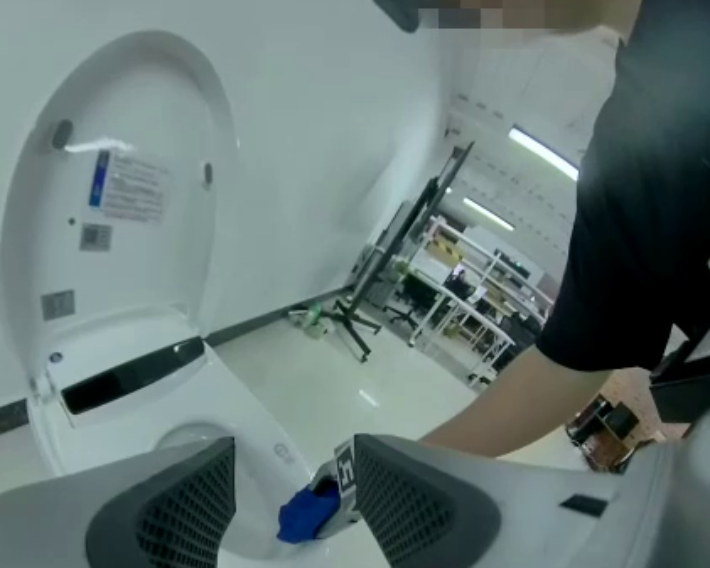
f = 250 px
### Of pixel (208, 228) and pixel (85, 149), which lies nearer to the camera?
pixel (85, 149)

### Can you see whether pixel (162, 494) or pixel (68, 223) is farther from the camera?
pixel (68, 223)

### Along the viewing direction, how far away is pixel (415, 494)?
7.1 centimeters

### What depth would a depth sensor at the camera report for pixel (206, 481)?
6.8 centimeters

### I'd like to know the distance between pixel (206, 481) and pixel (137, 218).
44.2 centimeters

